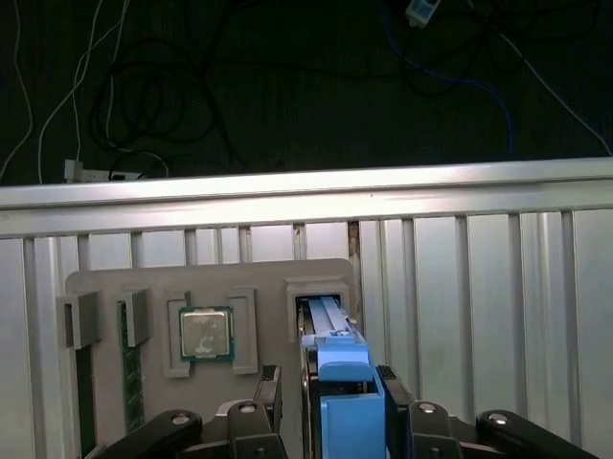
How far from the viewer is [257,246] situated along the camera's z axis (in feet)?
0.907

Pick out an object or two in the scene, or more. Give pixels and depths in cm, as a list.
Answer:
- grey holder [269,277]: 27.0 cm

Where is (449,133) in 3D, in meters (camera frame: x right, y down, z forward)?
(0.419, -0.296, 1.104)

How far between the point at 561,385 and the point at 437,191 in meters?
0.173

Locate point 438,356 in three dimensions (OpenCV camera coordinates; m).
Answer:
(0.098, 0.090, 0.279)

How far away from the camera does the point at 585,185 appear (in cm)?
27.8

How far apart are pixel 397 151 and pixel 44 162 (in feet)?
3.442

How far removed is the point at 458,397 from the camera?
280mm

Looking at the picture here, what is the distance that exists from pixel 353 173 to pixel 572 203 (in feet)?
0.537

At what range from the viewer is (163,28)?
1107 millimetres

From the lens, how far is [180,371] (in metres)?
0.259

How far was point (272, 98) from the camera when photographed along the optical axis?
1102 mm

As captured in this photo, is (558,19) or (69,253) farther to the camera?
(558,19)

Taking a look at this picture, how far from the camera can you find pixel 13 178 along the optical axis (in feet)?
3.676

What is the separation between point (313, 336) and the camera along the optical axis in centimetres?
15.6

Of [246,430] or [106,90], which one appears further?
[106,90]

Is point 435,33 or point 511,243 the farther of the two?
point 435,33

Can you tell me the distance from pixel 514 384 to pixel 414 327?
0.087 metres
